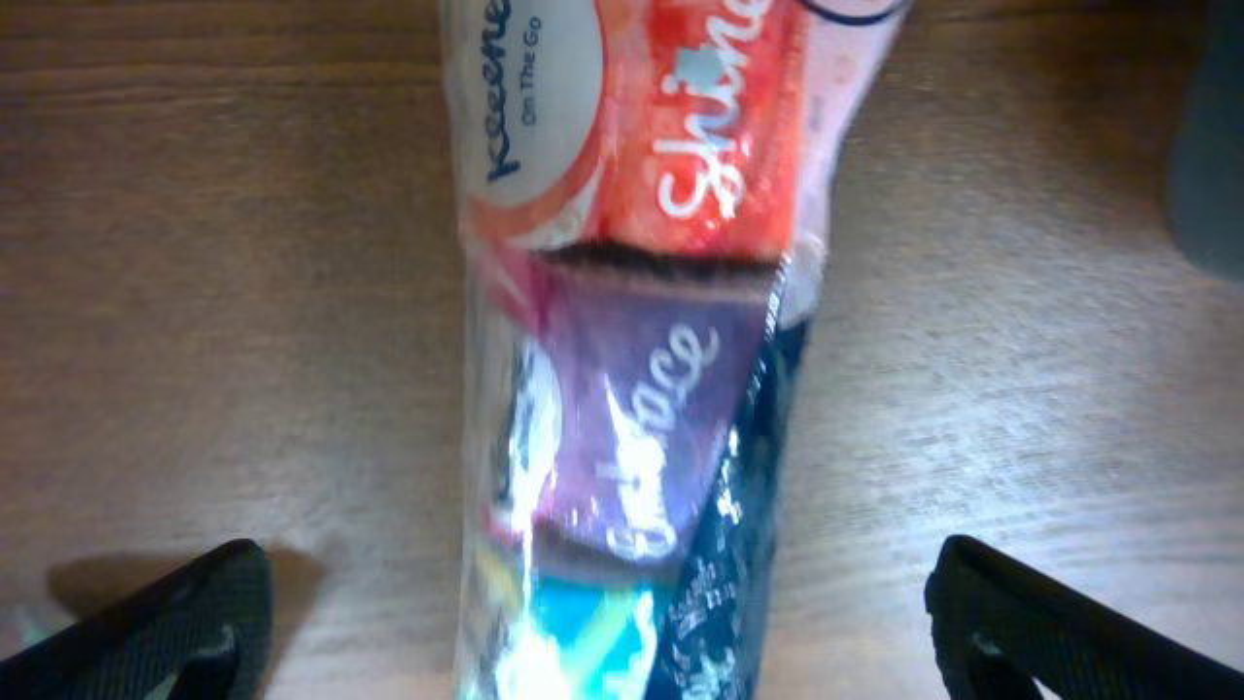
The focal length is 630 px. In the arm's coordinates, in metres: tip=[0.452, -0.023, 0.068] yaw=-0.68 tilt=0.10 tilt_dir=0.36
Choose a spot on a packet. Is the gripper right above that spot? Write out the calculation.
Packet: pixel (650, 113)
Where the gripper would land: (613, 516)
Offset right in the image ~ 0.004 m
Offset up in the image ~ 0.065 m
Image right, in the arm's axes = (cos(yaw), sin(yaw)) = (cos(-0.68), sin(-0.68)) = (0.778, -0.629)
Image up, in the arm's axes = (-sin(yaw), cos(yaw)) = (0.629, 0.778)
Move = offset right * image right + offset up * image up = 0.004 * (0.778, -0.629) + 0.065 * (0.629, 0.778) = (0.044, 0.048) m
Target = tip + move = (0.452, -0.023) + (0.044, 0.048) = (0.496, 0.025) m
Length of the move = sqrt(0.044**2 + 0.048**2) = 0.065 m
Lined up (within 0.02 m)? 0.065 >= 0.02, so no
